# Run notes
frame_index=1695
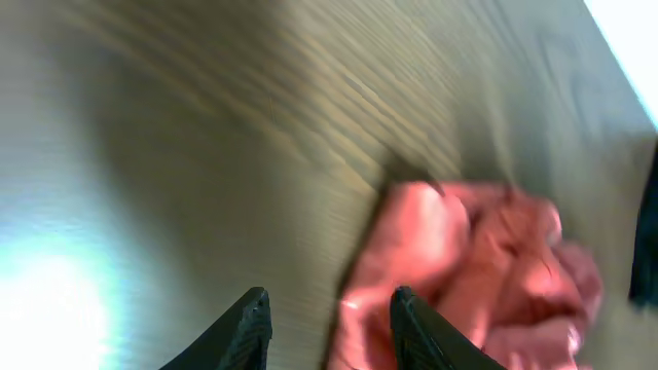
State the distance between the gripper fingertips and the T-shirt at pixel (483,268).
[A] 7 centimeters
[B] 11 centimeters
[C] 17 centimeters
C

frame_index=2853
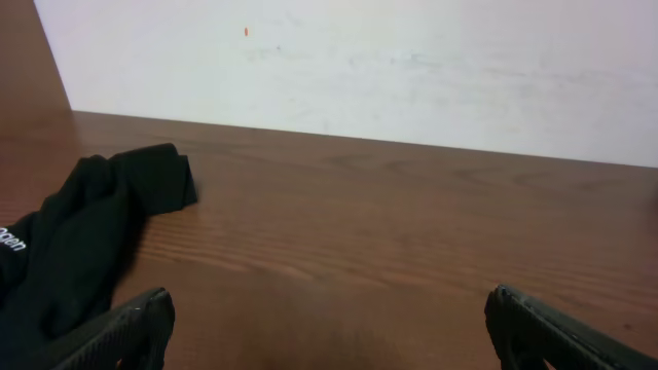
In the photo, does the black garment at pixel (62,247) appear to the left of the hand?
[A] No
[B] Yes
B

